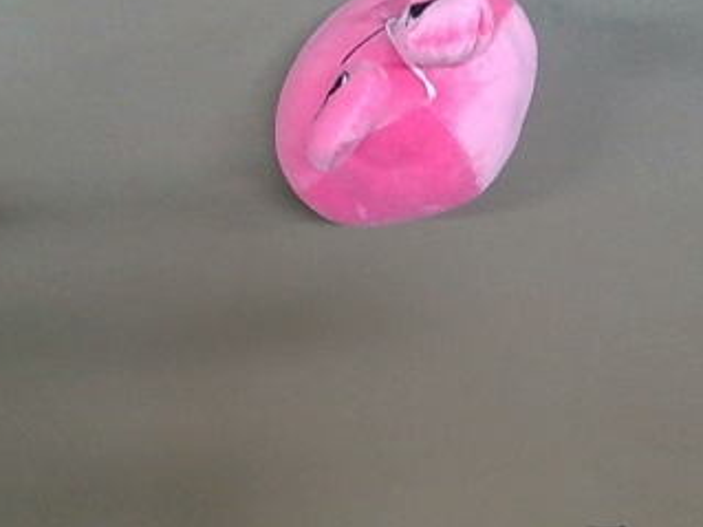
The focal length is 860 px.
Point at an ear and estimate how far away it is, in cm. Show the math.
Location: (448, 29)
Edges: (398, 48), (493, 13)
Size in the image = sqrt((493 - 398)**2 + (48 - 13)**2) = 101 px
Real size ~ 5.4 cm
Distance = focal length * real size / size in the image = 860 * 5.4 / 101 = 46.0 cm
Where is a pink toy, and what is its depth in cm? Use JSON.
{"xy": [404, 98], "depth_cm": 48.3}
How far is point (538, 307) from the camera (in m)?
0.669
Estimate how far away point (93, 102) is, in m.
0.640
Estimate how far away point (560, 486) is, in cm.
70.3
